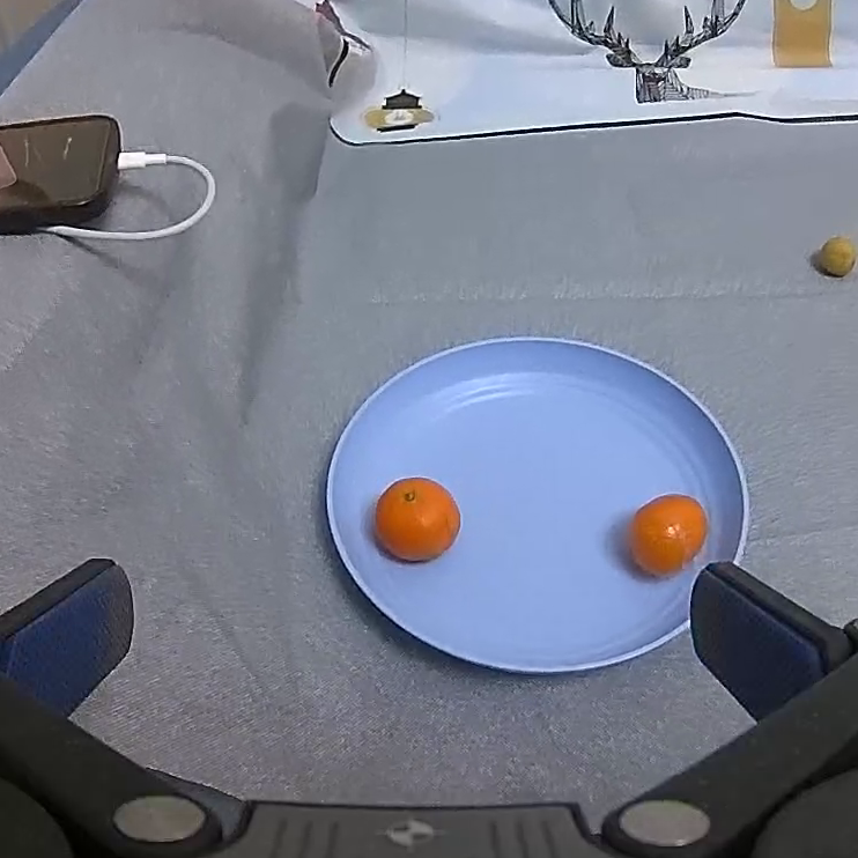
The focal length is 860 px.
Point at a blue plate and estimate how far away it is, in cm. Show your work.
Pixel: (547, 442)
Endpoints: (327, 505), (747, 505)
Apparent span = 747 − 327 = 420 px
Real span ≈ 20.1 cm
Depth = focal length × real span ÷ apparent span = 860 × 20.1 ÷ 420 = 41.2 cm
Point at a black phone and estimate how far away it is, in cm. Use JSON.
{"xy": [27, 175], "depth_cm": 35.6}
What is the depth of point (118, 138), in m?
0.38
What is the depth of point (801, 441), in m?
0.45
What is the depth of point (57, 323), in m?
0.33
